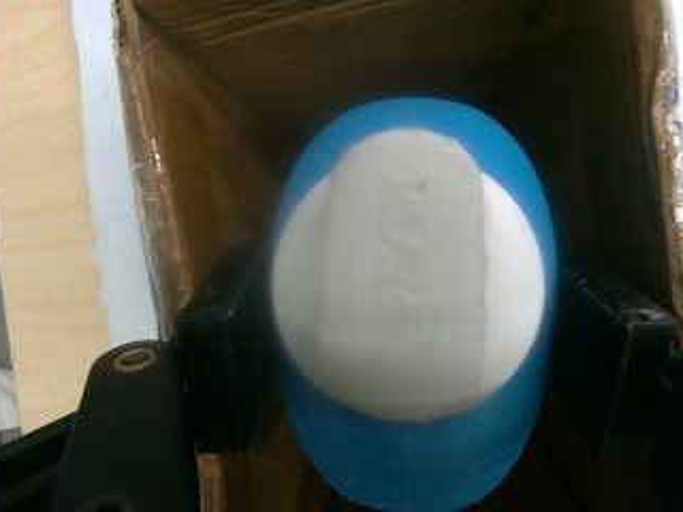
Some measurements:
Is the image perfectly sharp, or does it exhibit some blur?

The image exhibits some blur.

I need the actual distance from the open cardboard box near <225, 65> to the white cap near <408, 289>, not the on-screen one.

About 3.3 inches.

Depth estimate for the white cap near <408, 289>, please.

About 2.7 inches.

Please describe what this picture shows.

The picture shows a blue bottle with a white cap, viewed from above, between the black jaws of a gripper and over an open cardboard box.

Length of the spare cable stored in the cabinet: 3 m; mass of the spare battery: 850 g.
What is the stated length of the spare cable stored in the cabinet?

The stated length of the spare cable is 3 m.

